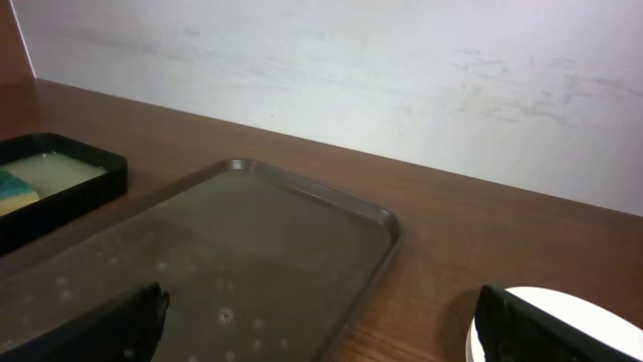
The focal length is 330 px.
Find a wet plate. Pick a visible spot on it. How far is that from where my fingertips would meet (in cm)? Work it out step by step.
Where the fingertips would meet: at (317, 299), depth: about 9.5 cm
Wet plate: at (266, 249), depth: about 37.1 cm
Forward = object depth - fingertip depth = 37.1 - 9.5 = 27.6 cm
Right of the fingertips: about -5.9 cm
Down from the fingertips: about 4.5 cm
Straight-line distance = sqrt(forward^2 + right^2 + down^2) = sqrt(27.6^2 + (-5.9)^2 + 4.5^2) = 28.6 cm
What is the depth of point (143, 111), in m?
0.74
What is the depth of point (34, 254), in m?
0.33
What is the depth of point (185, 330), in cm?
27.4
